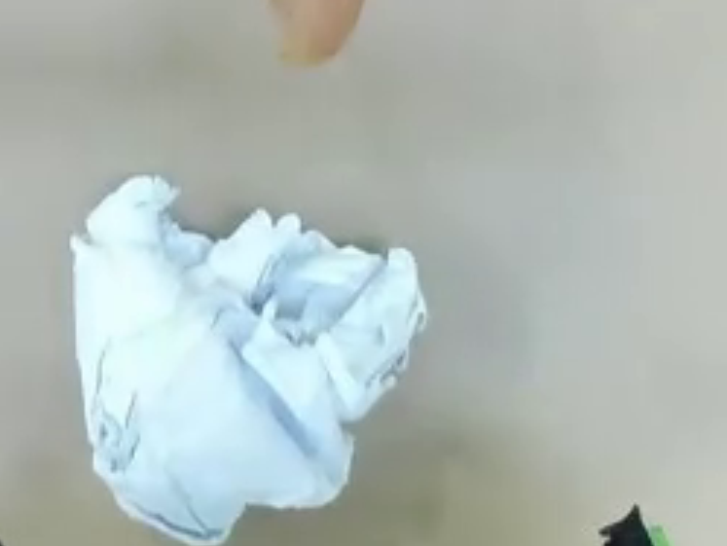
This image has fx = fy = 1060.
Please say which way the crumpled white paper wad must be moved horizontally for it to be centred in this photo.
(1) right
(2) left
(1)
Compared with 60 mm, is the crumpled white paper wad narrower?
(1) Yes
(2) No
(1)
